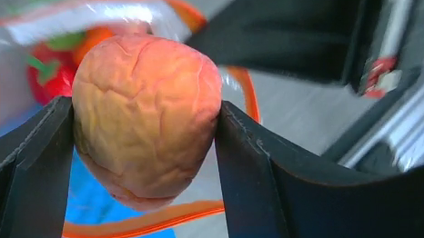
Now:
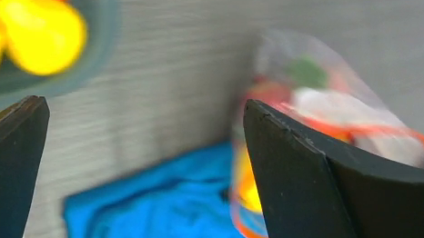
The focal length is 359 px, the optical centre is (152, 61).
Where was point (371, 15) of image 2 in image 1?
out of view
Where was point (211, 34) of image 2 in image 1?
out of view
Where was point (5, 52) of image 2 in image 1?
out of view
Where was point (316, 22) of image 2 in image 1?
out of view
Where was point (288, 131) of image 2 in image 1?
on the gripper
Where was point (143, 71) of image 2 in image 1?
out of view
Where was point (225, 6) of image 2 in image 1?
out of view
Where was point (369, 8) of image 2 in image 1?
out of view
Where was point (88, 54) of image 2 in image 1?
out of view
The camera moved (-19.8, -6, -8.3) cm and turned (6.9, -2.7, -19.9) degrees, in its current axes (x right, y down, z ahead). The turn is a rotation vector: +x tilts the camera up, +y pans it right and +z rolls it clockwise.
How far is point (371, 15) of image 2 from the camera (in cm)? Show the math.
In image 1: out of view, so can't triangulate
Depth: about 58.9 cm
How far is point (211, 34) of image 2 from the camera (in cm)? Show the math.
In image 1: out of view, so can't triangulate
Depth: about 46.6 cm
